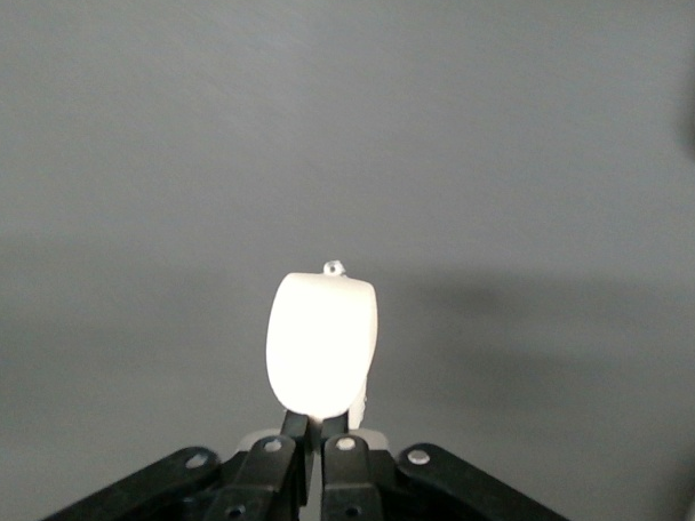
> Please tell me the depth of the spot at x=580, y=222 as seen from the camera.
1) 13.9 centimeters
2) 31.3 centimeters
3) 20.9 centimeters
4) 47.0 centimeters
2
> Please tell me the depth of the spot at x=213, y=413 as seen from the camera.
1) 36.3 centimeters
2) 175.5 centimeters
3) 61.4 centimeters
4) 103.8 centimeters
1
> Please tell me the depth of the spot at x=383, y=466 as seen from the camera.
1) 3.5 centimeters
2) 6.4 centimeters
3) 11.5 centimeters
3
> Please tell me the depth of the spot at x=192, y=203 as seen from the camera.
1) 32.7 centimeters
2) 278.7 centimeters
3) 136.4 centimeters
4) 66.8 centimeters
1
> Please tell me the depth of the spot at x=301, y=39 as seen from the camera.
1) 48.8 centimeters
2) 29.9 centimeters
2
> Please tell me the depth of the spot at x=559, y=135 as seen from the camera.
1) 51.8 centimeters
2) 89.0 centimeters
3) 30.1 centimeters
3
